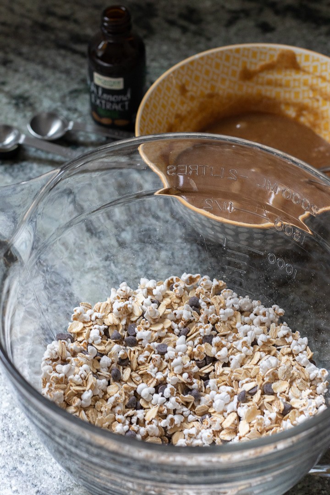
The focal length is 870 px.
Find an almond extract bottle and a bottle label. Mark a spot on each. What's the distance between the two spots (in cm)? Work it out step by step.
Almond extract bottle: pixel (116, 70), depth ≈ 69.5 cm
Bottle label: pixel (116, 98), depth ≈ 71.8 cm
Gap in the image plane ≈ 1.9 cm
Depth gap = 71.8 − 69.5 = 2.3 cm
Straight-line distance = √(gap in the image plane² + depth gap²) = √(1.9² + 2.3²) = 3.0 cm
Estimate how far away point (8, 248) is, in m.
0.56
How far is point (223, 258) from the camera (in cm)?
62.6
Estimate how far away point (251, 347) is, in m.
0.59
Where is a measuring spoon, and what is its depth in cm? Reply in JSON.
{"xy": [62, 125], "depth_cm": 74.6}
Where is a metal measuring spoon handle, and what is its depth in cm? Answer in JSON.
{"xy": [47, 146], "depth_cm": 72.7}
